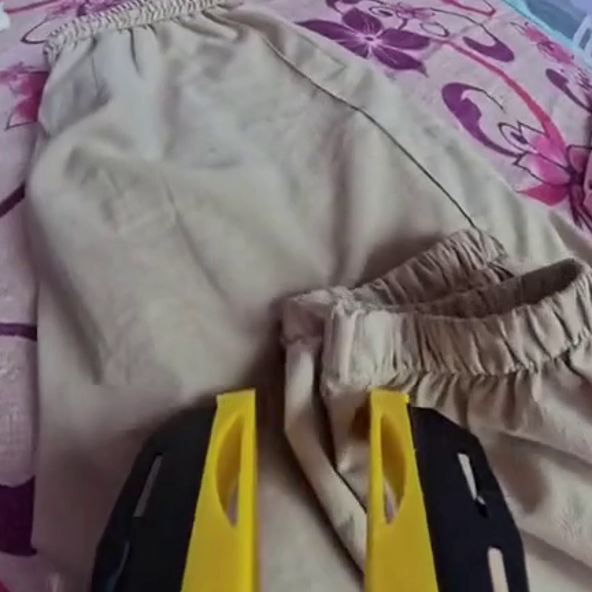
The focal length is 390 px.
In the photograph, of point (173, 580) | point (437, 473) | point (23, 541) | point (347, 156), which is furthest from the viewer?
point (347, 156)

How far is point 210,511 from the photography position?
7.0cm

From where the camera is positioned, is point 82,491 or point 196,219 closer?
point 82,491

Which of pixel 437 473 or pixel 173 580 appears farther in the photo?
pixel 437 473

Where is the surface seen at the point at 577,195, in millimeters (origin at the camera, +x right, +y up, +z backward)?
(213, 91, -256)

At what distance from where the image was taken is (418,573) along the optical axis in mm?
55

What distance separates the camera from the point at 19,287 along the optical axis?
17.2 centimetres

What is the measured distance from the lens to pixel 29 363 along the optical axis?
0.499 ft

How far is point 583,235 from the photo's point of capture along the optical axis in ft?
0.69

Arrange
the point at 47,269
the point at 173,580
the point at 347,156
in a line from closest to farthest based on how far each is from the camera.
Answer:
the point at 173,580 < the point at 47,269 < the point at 347,156

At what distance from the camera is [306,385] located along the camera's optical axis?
125 millimetres

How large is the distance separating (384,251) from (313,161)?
6.2cm

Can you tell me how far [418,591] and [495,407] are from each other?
3.56 inches

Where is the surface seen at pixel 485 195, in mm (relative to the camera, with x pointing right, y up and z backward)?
(108, 63, -212)

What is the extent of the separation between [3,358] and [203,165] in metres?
0.13

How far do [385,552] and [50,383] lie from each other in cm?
13.8

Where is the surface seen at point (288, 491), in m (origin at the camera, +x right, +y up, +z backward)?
(-0.003, -0.068, -0.124)

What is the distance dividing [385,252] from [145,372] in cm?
11.5

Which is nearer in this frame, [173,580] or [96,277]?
[173,580]

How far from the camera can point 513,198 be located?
0.708 ft

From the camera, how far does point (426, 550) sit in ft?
0.20

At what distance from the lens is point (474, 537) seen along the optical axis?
6.2 cm

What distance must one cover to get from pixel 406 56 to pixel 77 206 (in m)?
0.30
